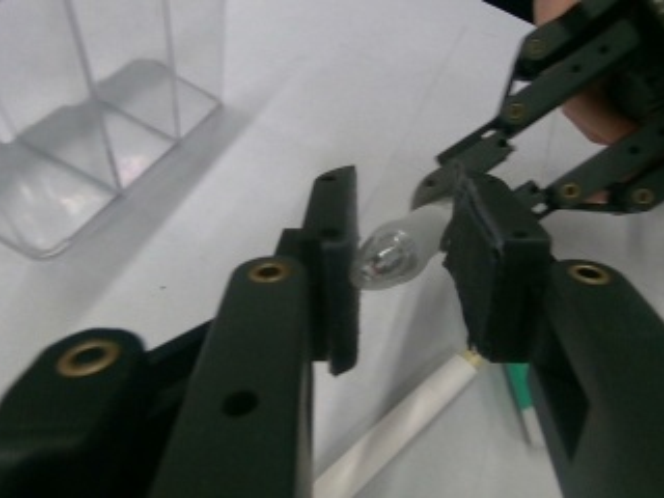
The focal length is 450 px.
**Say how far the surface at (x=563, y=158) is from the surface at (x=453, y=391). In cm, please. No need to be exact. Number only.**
20

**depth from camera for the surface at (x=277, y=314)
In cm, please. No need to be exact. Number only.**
7

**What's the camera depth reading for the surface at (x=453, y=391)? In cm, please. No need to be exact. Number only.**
18

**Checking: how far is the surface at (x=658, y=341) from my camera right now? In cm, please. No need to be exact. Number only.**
6

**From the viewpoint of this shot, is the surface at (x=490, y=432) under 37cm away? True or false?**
True.

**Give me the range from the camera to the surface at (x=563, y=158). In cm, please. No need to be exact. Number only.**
30

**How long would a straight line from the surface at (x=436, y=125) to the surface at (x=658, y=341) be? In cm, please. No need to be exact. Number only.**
25

